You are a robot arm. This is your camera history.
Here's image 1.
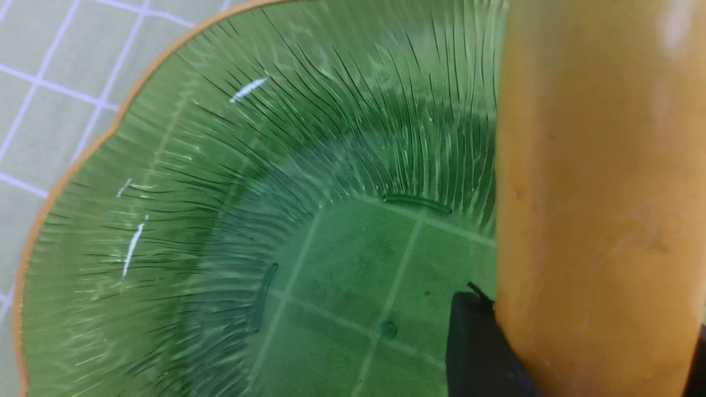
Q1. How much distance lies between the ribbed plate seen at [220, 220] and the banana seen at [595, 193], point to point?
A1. 6.6 in

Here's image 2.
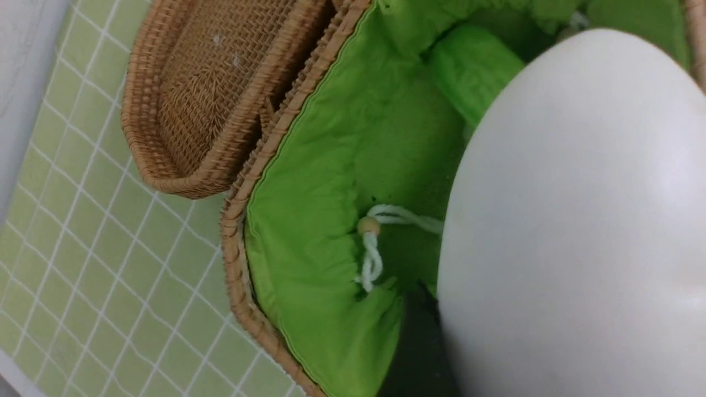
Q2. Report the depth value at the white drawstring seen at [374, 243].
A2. 12.3 in

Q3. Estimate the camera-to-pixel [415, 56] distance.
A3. 11.7 in

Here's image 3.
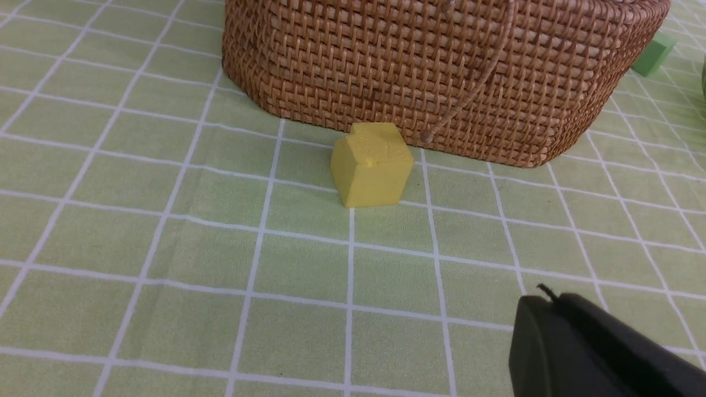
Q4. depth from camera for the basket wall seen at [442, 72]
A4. 11.3 in

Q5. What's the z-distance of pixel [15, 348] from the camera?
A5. 6.9 in

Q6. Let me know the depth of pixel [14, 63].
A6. 11.2 in

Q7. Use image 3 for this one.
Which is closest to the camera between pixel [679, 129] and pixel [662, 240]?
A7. pixel [662, 240]

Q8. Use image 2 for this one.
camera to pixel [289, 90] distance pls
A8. 10.6 in

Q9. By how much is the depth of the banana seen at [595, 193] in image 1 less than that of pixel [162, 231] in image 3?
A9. 6.1 in

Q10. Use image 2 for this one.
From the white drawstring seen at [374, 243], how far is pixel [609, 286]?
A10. 9.3 in

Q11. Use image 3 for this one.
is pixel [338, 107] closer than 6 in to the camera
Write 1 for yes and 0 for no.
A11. 0

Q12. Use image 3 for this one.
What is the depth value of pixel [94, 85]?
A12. 11.4 in

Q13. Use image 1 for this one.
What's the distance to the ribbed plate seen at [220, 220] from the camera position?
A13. 8.4 in

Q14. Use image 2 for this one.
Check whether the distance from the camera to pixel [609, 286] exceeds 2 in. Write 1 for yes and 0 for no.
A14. 1

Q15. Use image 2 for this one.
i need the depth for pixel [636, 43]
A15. 3.6 in

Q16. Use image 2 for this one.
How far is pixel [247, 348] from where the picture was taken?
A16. 16.3 in

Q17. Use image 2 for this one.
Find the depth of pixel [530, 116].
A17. 3.5 in

